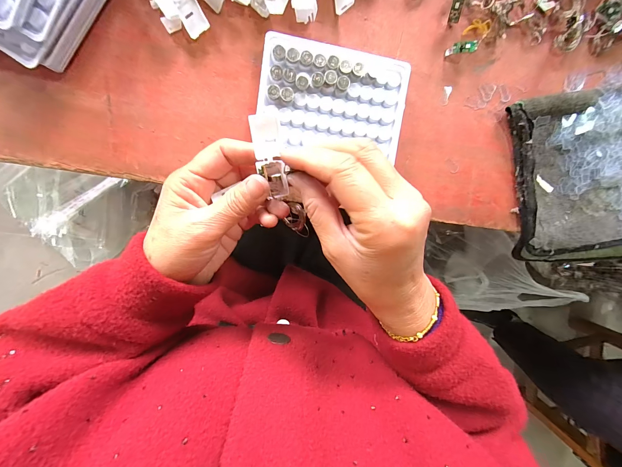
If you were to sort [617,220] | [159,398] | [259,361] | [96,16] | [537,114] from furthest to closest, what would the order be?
[617,220]
[537,114]
[96,16]
[259,361]
[159,398]

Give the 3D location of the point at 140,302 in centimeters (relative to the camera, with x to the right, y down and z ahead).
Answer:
(-11.4, 4.6, 18.0)

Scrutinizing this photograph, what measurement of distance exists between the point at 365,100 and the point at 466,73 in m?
0.116

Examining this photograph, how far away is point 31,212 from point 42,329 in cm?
61.0

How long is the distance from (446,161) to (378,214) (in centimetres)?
18.9

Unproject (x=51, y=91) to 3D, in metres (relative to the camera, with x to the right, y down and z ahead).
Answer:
(-0.223, -0.122, 0.230)

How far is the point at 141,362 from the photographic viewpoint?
20.0cm

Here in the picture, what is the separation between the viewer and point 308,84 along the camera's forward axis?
0.230 metres

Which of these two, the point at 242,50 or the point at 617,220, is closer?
the point at 242,50

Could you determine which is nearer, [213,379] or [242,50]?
[213,379]

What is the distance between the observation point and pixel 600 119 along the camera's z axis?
0.277m

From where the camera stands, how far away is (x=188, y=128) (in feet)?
0.806

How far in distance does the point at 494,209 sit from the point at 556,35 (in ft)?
0.594

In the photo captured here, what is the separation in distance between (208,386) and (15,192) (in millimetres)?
706

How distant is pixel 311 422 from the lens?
0.172 metres

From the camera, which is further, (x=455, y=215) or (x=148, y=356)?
(x=455, y=215)

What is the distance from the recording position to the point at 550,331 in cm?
99.3

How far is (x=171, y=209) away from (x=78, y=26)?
17.8 cm

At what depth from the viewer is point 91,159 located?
24.1 cm

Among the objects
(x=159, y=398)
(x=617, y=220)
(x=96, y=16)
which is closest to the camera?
(x=159, y=398)

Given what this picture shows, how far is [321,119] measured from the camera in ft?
0.788

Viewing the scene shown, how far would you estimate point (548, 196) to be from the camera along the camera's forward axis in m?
0.288

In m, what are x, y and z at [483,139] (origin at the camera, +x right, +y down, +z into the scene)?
(0.181, -0.098, 0.283)
